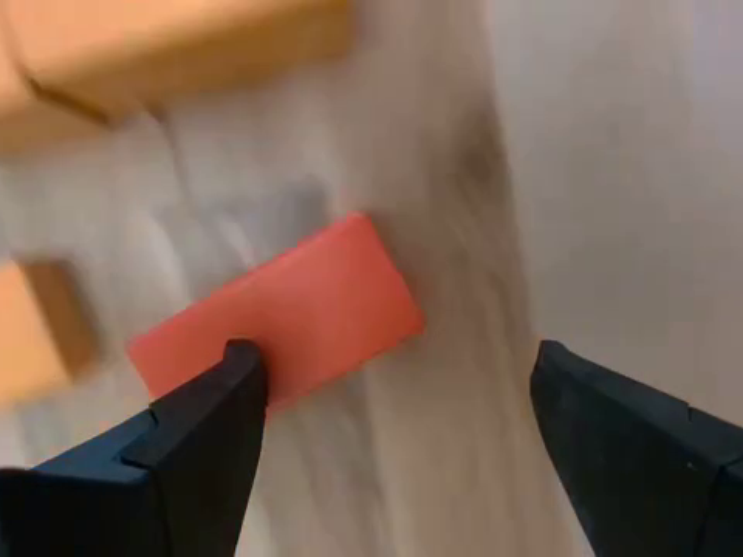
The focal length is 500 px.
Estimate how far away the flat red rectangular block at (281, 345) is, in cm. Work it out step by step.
True span: about 2.7 cm
Edges: (242, 276), (308, 392)
Span in pixels = sqrt((308 - 242)^2 + (392 - 276)^2) = 133 px
Depth = focal length * true span / span in pixels = 500 * 2.7 / 133 = 10.2 cm
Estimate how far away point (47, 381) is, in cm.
9.8
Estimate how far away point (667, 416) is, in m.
0.071
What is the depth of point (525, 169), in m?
0.106
